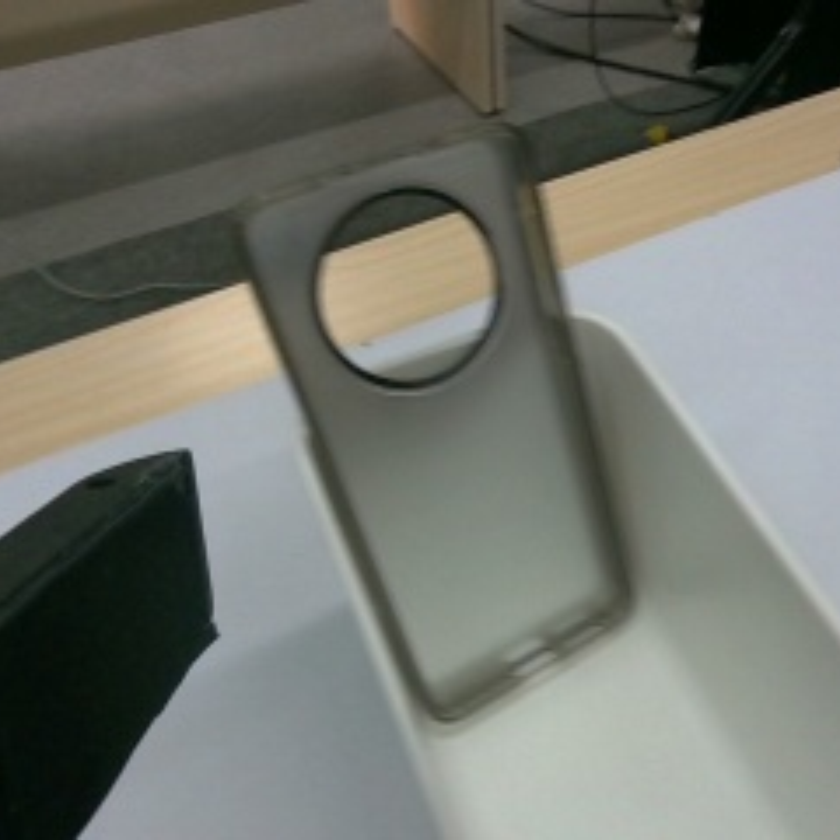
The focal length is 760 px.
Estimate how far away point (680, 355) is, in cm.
34.9
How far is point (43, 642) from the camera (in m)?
0.06
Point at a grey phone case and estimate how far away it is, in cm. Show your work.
Pixel: (460, 470)
Opposite edges: (319, 472), (578, 385)
Size in pixels = √((578 − 319)² + (472 − 385)²) = 273 px
True size ≈ 8.0 cm
Distance from the camera = focal length × true size / size in pixels = 760 × 8.0 / 273 = 22.3 cm
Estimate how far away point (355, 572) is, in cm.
20.6
